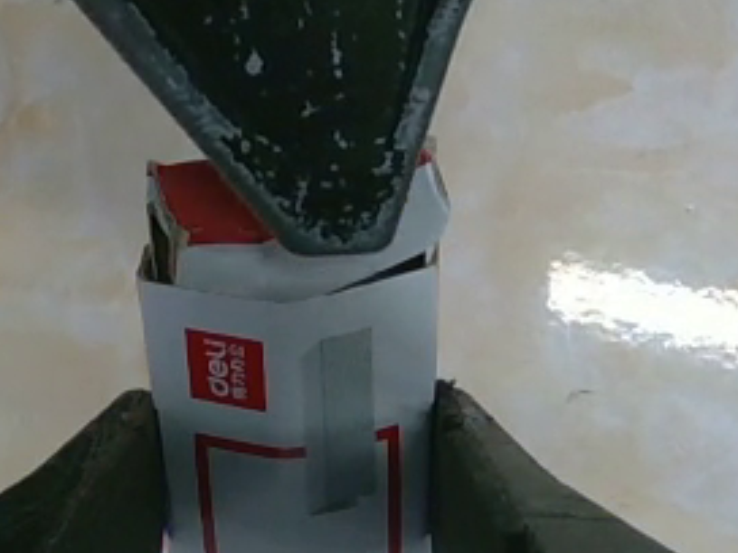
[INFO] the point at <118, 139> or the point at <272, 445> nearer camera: The point at <272, 445>.
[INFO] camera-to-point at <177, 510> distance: 13.9 centimeters.
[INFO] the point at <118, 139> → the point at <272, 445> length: 10.7 centimeters.
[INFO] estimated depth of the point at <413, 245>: 12.5 centimeters.
